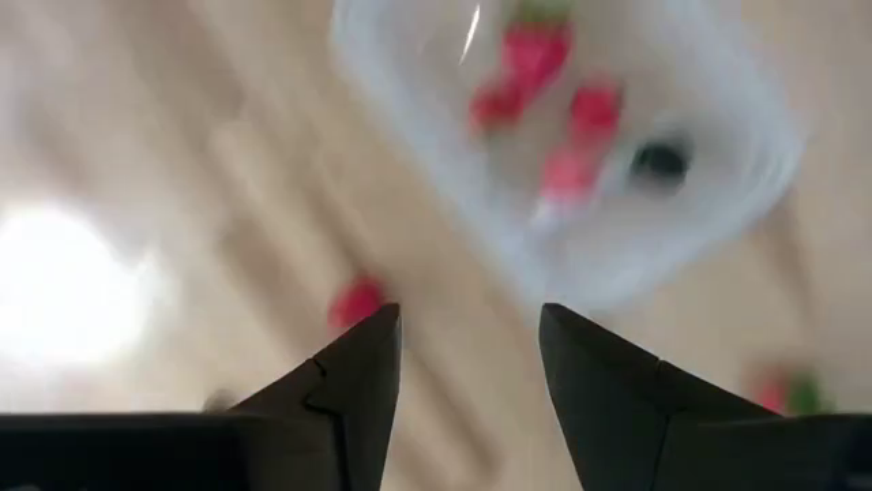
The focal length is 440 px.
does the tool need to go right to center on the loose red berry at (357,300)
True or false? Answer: false
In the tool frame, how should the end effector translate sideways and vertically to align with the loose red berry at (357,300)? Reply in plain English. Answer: The gripper should go 2.3 in left and 2.5 in down.
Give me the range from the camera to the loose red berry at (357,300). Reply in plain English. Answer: It's roughly 10.5 in from the lens.
